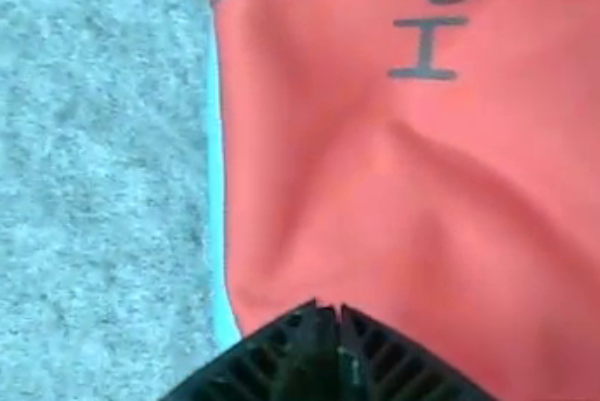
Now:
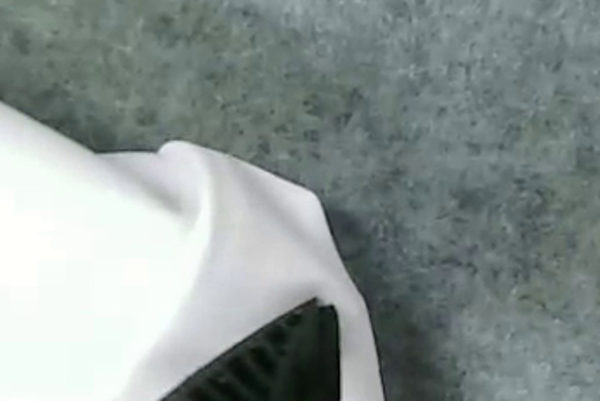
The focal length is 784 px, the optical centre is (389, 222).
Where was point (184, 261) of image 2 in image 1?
out of view
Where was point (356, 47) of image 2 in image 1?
out of view
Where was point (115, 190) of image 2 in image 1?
out of view
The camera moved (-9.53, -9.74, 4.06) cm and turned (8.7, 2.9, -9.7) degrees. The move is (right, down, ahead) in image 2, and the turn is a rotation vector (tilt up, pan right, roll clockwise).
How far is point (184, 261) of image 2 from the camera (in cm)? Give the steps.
In image 1: out of view, so can't triangulate
Depth ~ 13.0 cm
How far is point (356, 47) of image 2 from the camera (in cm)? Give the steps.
In image 1: out of view, so can't triangulate
Depth ~ 14.1 cm
